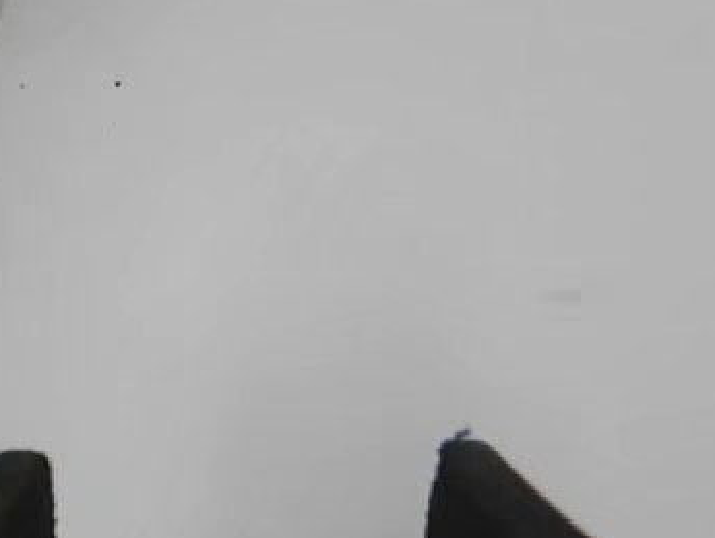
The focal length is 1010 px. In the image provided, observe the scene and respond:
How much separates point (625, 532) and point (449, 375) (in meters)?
0.076

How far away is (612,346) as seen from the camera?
0.373m

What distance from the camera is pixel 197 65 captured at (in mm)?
432

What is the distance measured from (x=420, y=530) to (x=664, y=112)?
21.3 centimetres

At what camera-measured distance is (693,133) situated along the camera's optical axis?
1.425 ft

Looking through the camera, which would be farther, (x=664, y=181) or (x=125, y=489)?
(x=664, y=181)

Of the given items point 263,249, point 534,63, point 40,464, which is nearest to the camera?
point 40,464

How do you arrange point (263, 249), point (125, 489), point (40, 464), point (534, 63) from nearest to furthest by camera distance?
point (40, 464) < point (125, 489) < point (263, 249) < point (534, 63)

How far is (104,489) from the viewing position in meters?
0.323

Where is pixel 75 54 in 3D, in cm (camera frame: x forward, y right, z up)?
(42.9, -12.1, 9.2)

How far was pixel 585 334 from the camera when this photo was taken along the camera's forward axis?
37.5cm

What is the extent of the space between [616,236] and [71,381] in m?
0.212

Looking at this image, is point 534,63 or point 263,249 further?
point 534,63

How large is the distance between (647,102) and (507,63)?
0.060 m

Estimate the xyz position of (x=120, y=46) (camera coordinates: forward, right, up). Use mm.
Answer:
(435, -102, 96)

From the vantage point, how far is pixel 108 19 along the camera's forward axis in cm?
44.3

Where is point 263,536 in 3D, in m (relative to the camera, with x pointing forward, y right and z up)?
(0.320, -0.030, -0.086)

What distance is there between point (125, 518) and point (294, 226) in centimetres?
13.0

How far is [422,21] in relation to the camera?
457 mm

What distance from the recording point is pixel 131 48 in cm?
43.4

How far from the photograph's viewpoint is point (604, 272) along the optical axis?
0.391 meters

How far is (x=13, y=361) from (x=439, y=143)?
0.189 meters
